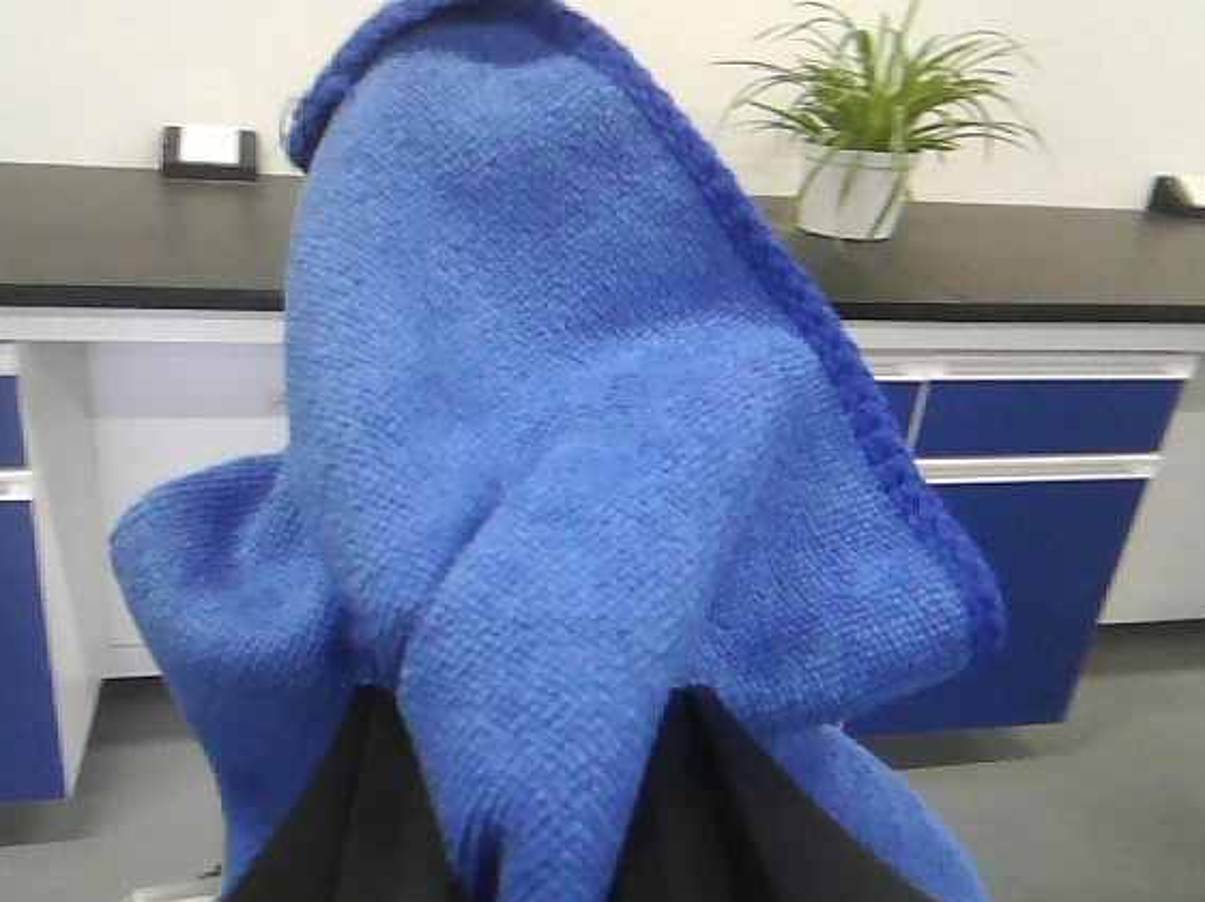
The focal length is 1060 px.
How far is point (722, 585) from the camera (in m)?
0.122
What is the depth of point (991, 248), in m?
1.674
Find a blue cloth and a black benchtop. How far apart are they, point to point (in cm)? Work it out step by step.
Blue cloth: pixel (574, 495), depth ≈ 11.4 cm
Black benchtop: pixel (18, 226), depth ≈ 133.9 cm
Offset across the image ≈ 71.6 cm
Depth offset = 133.9 - 11.4 = 122.5 cm
Distance = √(offset across the image² + depth offset²) = √(71.6² + 122.5²) = 141.9 cm
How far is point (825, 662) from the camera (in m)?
0.123
